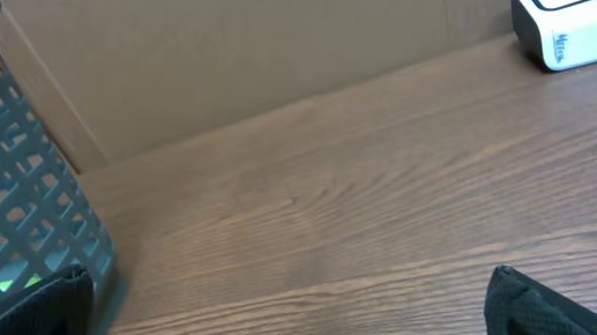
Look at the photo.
the grey basket seen at column 7, row 223 observed depth: 26.6 centimeters.
the grey basket seen at column 7, row 223 left/right of gripper: Left.
